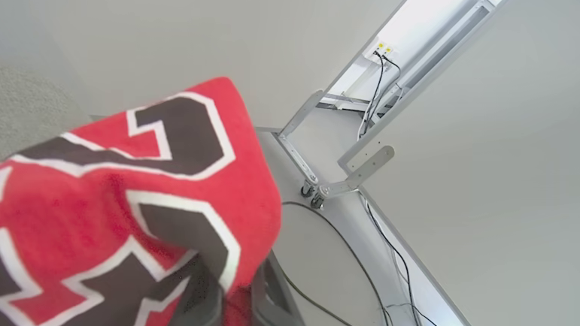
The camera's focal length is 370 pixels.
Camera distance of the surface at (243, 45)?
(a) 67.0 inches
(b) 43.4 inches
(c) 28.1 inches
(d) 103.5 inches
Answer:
c
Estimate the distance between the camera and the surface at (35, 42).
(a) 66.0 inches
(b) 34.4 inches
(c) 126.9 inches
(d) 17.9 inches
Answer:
d
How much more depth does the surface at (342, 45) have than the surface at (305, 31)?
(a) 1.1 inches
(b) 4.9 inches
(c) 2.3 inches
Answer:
b
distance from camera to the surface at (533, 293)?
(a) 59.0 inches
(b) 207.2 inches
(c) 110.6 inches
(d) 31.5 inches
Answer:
d
